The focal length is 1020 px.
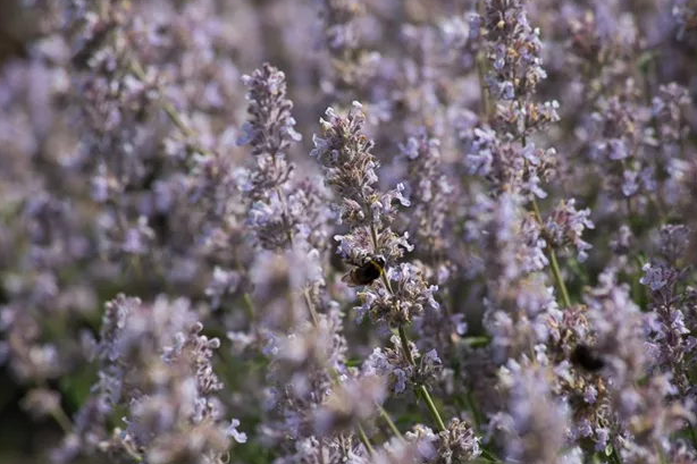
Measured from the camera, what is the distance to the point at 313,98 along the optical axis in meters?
5.39

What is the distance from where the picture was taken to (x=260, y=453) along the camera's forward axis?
13.5ft

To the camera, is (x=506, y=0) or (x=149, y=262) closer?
(x=506, y=0)

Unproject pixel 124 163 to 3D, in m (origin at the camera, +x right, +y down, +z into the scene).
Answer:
(-0.99, -0.30, 4.55)

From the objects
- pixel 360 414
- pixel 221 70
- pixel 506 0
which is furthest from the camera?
pixel 221 70

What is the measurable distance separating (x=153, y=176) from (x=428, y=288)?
2.68 m

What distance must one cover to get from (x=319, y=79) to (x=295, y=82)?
2.54ft

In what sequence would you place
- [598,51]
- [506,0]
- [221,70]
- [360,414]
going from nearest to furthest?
1. [360,414]
2. [506,0]
3. [598,51]
4. [221,70]

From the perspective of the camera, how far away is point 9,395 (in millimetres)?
6862

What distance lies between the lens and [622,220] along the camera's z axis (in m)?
4.03

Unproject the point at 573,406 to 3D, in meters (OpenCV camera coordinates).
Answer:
(0.65, 0.50, 2.93)

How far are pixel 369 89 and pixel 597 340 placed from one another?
2362 millimetres

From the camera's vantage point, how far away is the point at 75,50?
14.3ft

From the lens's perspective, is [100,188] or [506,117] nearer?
[506,117]

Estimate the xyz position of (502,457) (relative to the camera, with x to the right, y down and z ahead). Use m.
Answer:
(0.57, 0.84, 3.77)

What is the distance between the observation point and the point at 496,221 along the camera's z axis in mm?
2553

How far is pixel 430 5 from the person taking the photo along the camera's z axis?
230 inches

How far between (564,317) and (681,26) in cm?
163

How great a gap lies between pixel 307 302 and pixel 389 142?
81.2 inches

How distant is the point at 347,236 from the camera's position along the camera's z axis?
298 centimetres

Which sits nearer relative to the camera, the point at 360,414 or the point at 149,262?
the point at 360,414

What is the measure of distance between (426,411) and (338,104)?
1527mm

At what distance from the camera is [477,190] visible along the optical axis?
443cm
